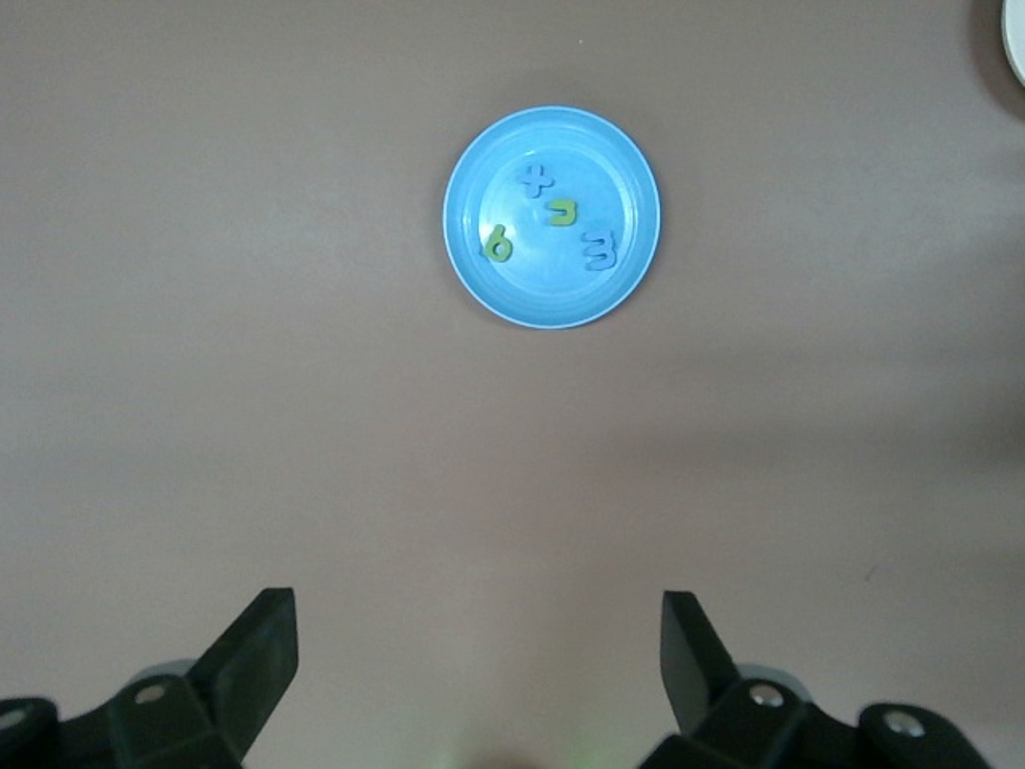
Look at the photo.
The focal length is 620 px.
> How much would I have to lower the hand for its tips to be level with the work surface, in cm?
46.3 cm.
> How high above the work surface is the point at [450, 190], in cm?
2.2 cm.
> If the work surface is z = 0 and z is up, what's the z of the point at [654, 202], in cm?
2.2 cm.
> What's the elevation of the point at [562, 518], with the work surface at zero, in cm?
0.0 cm.
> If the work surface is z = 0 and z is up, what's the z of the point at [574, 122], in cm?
1.8 cm.
